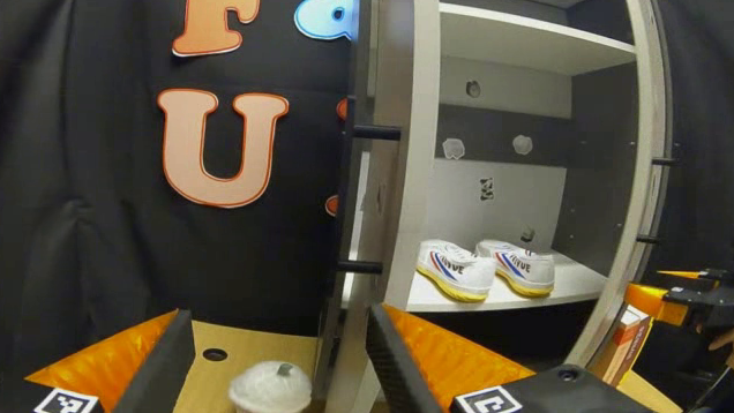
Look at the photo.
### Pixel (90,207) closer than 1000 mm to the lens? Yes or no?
Yes.

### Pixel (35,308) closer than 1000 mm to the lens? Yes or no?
Yes.

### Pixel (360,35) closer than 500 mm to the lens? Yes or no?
Yes.

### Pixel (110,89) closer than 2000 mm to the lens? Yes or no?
Yes.

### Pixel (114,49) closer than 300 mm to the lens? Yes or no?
No.

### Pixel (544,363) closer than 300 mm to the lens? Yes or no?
No.

